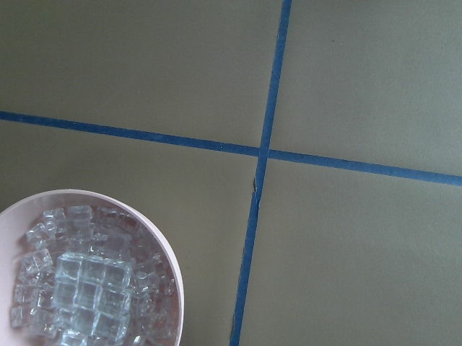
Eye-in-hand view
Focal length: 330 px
Measured point to point, the ice at (22, 317) and the pink bowl at (19, 216) are 4 inches apart.
